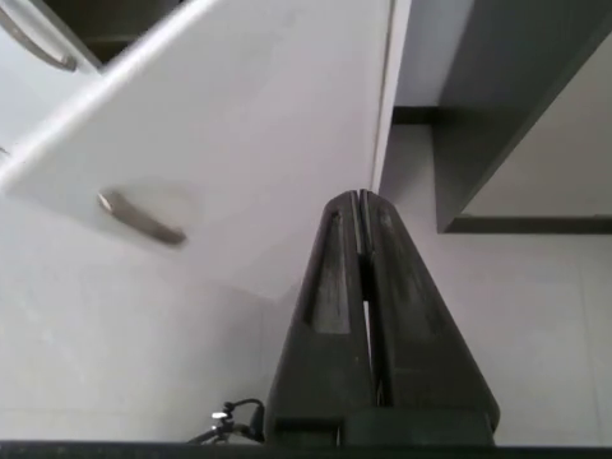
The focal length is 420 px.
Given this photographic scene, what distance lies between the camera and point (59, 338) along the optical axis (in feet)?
3.51

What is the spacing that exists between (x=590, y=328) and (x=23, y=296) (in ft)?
4.64

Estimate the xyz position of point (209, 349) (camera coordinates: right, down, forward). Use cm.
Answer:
(-23.3, 29.2, 101.9)

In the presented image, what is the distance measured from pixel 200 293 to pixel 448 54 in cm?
79.1

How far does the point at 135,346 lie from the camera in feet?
3.43

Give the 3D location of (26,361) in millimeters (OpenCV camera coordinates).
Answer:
(-703, 332, 1072)

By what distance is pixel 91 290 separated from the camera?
1081mm

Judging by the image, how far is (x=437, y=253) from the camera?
1040 mm

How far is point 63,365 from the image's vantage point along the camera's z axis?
105.7cm

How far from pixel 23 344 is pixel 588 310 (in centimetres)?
139.9

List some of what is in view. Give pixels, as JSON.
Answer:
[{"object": "open door", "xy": [242, 140]}]

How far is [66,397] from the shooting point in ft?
3.41

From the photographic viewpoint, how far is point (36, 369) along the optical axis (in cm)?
106.4

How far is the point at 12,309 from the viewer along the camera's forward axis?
1100mm

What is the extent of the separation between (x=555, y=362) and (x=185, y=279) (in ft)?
3.00
